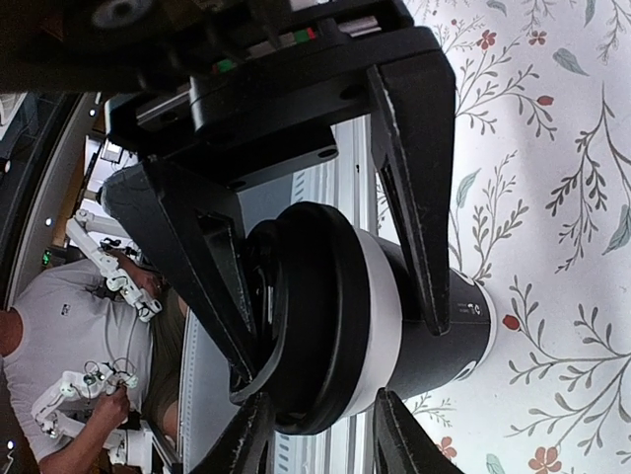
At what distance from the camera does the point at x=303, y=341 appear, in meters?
0.091
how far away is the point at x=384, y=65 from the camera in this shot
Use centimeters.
7.5
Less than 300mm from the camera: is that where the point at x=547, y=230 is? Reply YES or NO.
YES
